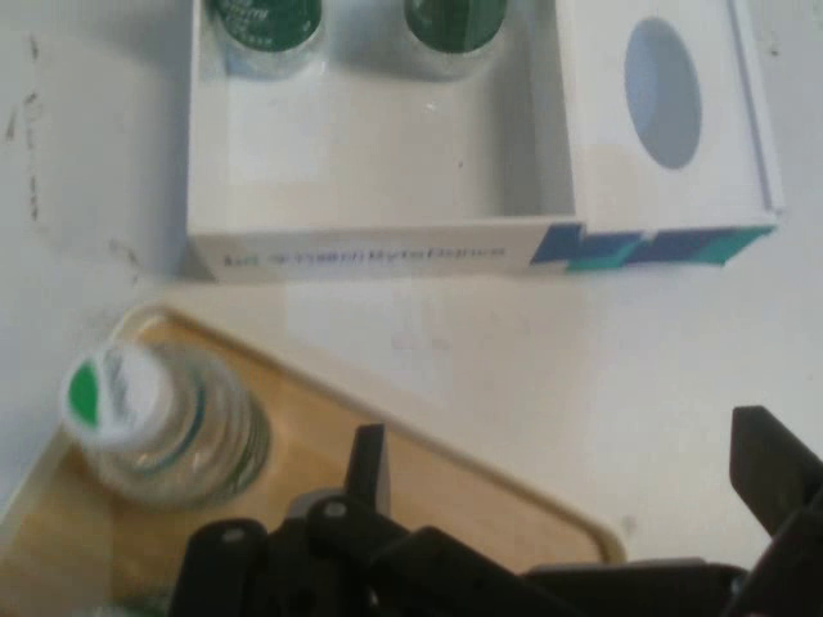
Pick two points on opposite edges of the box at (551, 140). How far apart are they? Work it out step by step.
True size: about 30.0 cm
Endpoints: (190, 140), (772, 140)
Size in the image = 772 - 190 = 582 px
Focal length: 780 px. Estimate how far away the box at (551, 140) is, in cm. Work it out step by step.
Distance = focal length * true size / size in the image = 780 * 30.0 / 582 = 40.2 cm
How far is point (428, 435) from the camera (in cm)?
43.0
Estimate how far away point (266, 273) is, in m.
0.438
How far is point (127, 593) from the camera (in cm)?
40.4
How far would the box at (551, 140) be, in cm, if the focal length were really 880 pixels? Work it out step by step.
Distance = focal length * true size / size in the image = 880 * 30.0 / 582 = 45.4 cm
